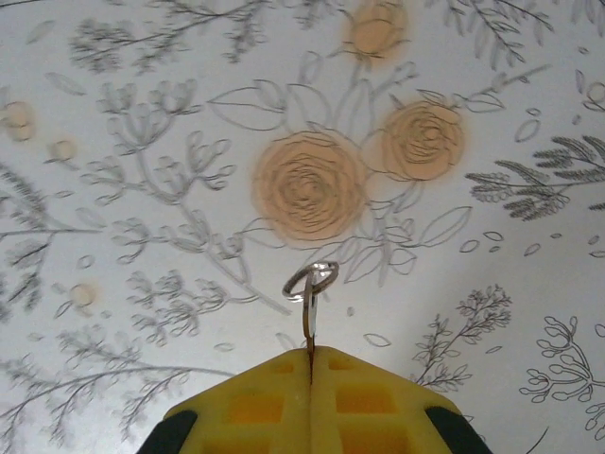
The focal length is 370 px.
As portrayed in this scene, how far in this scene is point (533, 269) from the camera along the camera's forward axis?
0.421 ft

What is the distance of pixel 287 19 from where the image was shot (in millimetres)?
120

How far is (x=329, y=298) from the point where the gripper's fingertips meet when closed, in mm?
44

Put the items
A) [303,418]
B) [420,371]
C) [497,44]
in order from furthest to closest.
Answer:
[420,371], [497,44], [303,418]

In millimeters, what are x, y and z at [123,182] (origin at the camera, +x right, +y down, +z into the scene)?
(-66, -16, 133)

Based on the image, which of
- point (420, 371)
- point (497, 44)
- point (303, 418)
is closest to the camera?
point (303, 418)

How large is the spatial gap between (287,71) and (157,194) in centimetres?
6.3

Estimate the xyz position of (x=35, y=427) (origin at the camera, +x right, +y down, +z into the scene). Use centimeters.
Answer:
(-11.3, 8.4, 15.3)

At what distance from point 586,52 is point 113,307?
0.19m

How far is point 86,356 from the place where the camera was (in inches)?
5.75

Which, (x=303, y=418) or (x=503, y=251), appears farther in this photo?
(x=503, y=251)

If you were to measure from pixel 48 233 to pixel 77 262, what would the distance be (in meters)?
0.01

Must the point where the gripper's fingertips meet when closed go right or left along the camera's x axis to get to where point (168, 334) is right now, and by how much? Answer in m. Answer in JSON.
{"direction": "left", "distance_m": 0.054}

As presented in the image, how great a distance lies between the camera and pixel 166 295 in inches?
5.48

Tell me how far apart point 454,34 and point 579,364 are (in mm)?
124

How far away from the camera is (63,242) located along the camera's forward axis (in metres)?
0.14

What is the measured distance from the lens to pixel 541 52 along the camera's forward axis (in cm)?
11.7

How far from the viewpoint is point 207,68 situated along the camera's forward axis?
124mm

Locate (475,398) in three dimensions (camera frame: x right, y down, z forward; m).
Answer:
(0.064, 0.065, 0.138)

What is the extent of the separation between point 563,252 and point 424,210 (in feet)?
0.17

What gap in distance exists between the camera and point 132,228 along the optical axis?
0.14 m

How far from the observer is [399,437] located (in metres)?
0.06

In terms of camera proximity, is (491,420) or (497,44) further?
(491,420)

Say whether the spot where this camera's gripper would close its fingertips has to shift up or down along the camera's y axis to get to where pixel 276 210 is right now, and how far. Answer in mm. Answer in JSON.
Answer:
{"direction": "up", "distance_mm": 41}

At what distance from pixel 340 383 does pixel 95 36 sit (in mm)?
135

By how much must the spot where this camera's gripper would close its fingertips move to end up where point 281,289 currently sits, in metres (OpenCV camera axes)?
(-0.010, -0.012, 0.042)

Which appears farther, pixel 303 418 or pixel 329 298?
pixel 329 298
